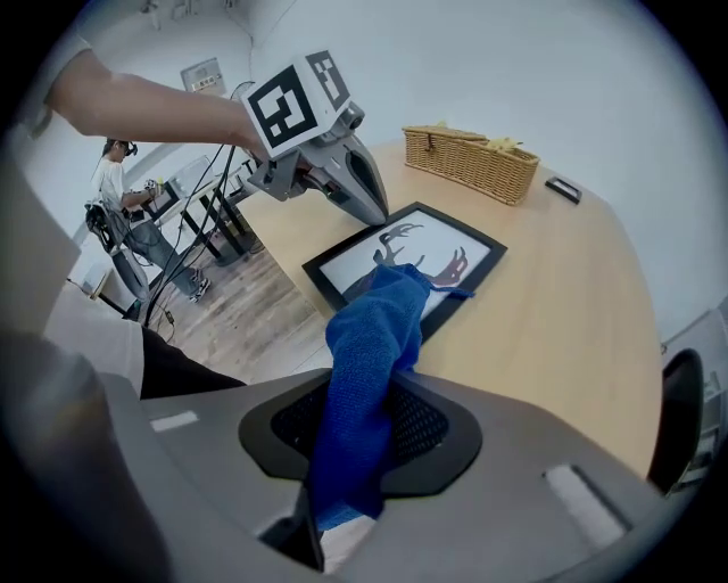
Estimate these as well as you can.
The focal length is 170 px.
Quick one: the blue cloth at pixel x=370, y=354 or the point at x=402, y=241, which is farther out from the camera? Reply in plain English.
The point at x=402, y=241 is farther.
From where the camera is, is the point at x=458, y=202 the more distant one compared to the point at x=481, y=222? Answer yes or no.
Yes
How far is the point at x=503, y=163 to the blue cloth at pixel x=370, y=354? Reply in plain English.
Estimated: 37.4 centimeters.
